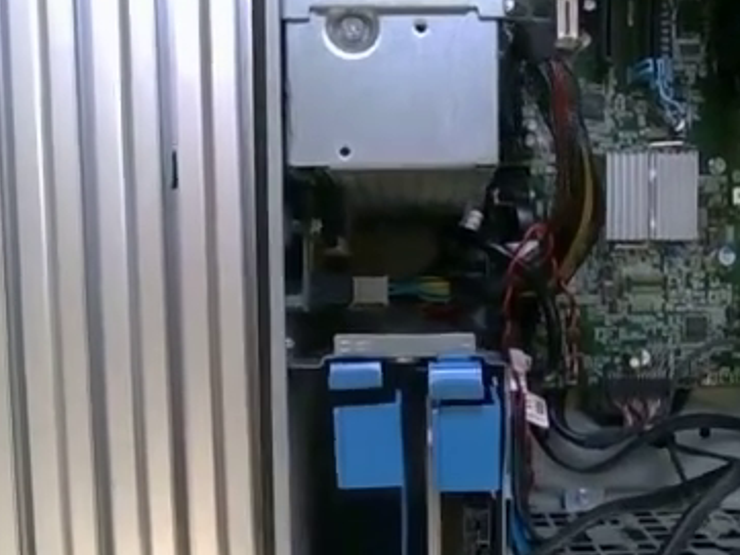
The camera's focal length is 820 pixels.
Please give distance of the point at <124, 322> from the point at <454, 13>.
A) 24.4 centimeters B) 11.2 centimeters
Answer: A) 24.4 centimeters
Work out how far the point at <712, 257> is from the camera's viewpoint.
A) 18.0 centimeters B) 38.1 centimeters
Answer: B) 38.1 centimeters
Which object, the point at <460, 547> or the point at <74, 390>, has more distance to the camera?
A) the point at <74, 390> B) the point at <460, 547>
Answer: A) the point at <74, 390>
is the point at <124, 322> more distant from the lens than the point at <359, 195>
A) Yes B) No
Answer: A) Yes
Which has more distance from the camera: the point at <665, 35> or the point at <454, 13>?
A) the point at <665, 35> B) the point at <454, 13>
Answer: A) the point at <665, 35>
